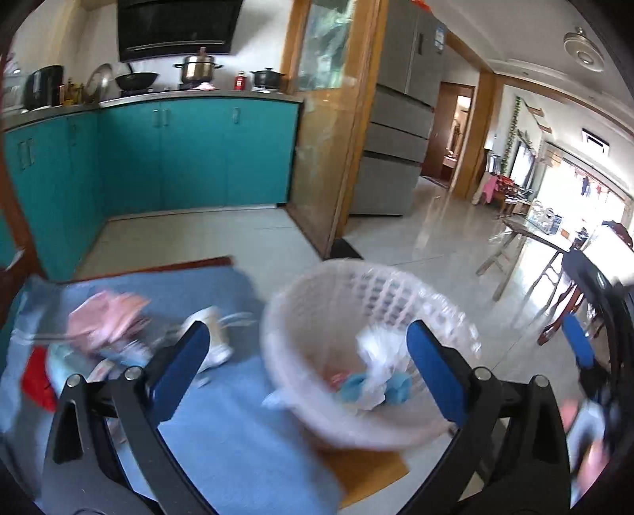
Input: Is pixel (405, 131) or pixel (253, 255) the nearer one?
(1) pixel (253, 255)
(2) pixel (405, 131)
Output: (1)
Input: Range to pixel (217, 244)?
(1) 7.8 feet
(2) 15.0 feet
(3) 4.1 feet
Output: (3)
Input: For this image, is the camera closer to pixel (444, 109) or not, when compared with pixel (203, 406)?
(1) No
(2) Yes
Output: (1)
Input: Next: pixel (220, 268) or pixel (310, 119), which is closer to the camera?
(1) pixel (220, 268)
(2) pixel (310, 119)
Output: (1)
